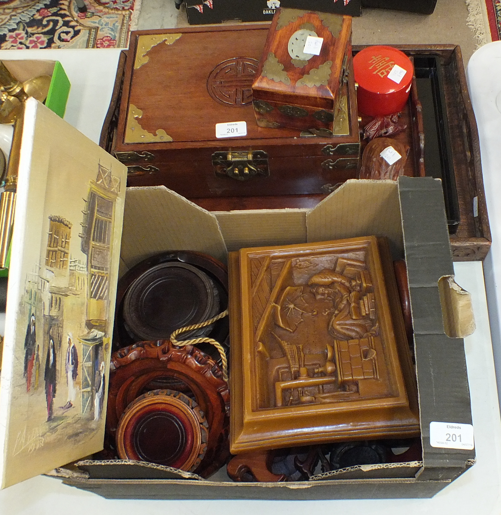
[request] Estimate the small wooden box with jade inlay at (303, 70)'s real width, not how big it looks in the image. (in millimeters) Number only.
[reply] 97
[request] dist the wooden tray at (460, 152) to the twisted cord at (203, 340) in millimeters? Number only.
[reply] 415
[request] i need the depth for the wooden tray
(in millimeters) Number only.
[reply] 909
